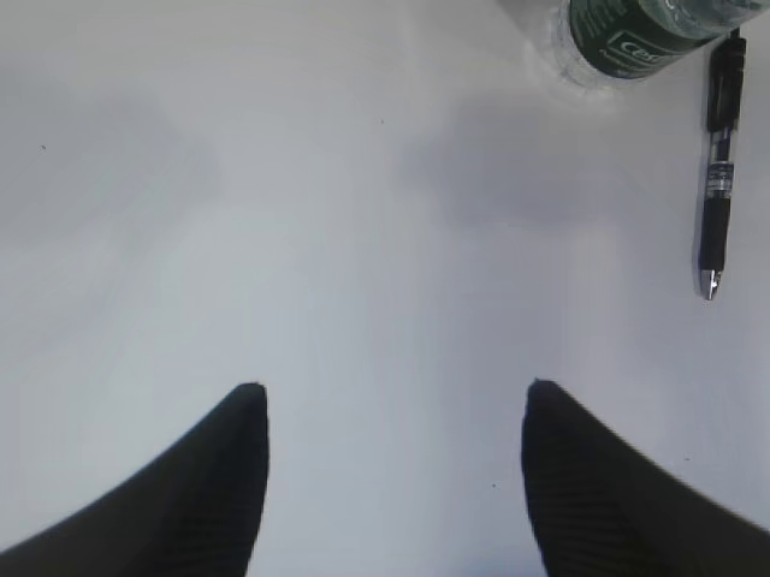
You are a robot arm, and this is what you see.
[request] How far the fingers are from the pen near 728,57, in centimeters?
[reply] 29.9 cm
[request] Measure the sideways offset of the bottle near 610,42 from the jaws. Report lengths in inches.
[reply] right by 3.8 in
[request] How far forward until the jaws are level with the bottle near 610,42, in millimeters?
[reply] 181 mm
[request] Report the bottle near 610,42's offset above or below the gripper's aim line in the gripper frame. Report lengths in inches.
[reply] up by 2.8 in
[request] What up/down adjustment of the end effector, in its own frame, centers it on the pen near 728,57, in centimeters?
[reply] up by 6.5 cm
